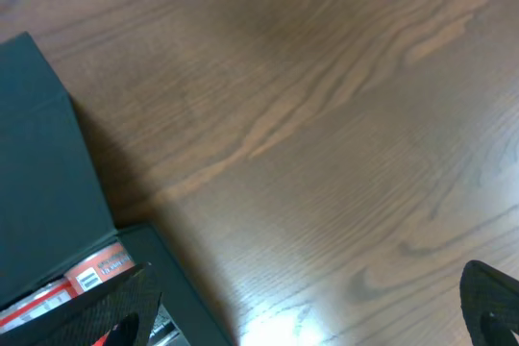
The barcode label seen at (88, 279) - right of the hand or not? No.
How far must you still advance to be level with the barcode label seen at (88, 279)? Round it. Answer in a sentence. Moving straight along its axis, the tool tip reaches the level of the barcode label seen at (88, 279) after 5 inches.
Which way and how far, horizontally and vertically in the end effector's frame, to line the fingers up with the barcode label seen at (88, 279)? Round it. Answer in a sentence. The sideways and vertical offset from the gripper's axis to the barcode label seen at (88, 279) is 7 inches to the left and 5 inches down.
